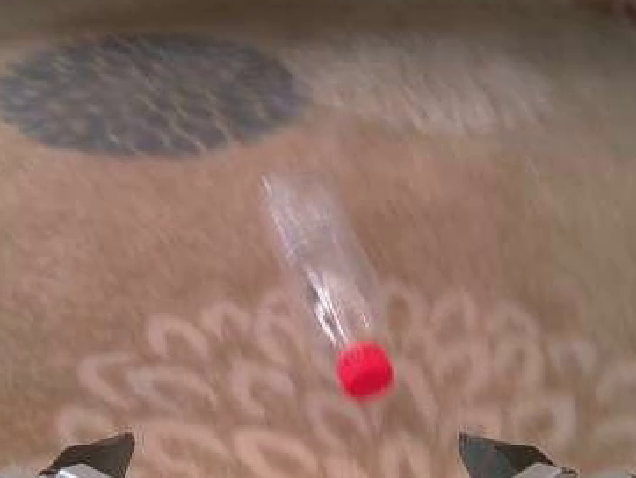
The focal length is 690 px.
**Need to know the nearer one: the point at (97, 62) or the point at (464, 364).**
the point at (464, 364)

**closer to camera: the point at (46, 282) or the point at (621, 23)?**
the point at (46, 282)

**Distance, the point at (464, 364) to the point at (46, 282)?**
31.0 centimeters

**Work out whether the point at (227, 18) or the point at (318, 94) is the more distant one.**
the point at (227, 18)

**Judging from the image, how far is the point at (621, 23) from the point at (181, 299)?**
94.1 centimeters

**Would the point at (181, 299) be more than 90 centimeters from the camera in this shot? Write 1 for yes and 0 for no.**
0

